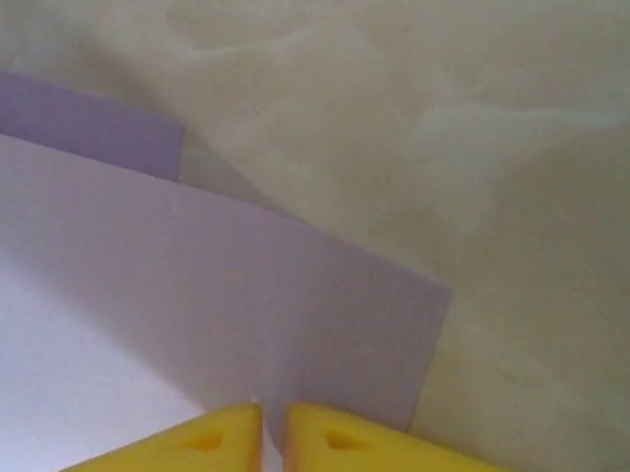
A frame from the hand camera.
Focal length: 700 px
Measured sideways from the fingers, the position of the paper at (16, 300) is 4 centimetres to the left.
The remaining forward travel before the fingers are even with the paper at (16, 300) is 2 centimetres.
